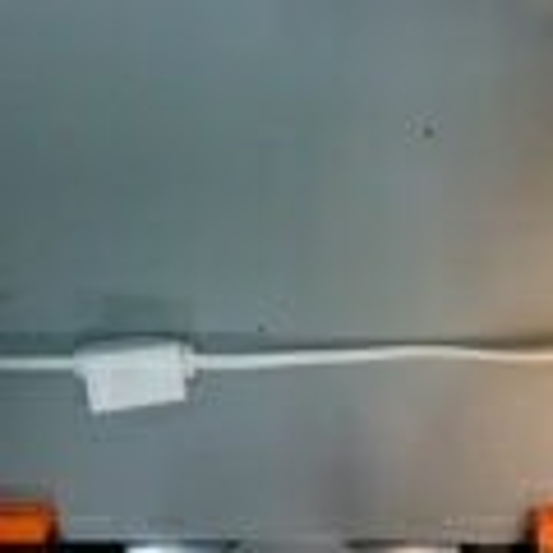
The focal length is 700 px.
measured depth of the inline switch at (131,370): 0.328 m
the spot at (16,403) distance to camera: 0.364 m
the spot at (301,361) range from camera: 0.345 m
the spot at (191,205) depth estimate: 0.325 m
